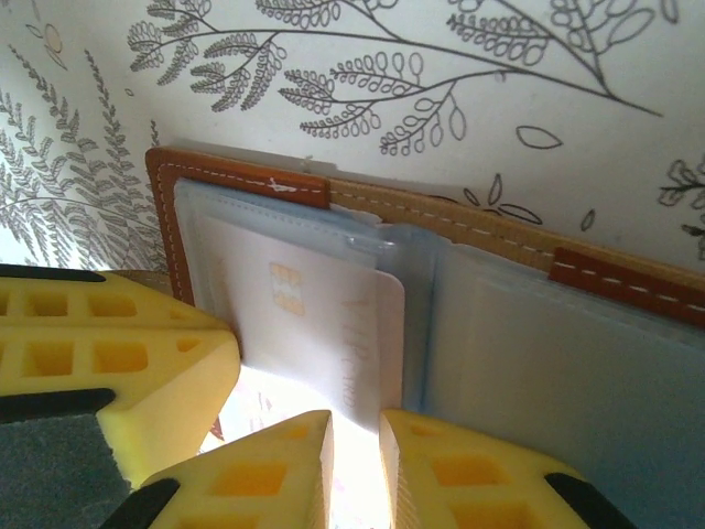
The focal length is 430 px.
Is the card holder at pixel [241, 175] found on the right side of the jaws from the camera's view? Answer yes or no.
no
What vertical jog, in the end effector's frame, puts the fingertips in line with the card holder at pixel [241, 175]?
0.049 m up
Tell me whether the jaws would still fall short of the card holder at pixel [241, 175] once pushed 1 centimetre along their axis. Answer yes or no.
yes
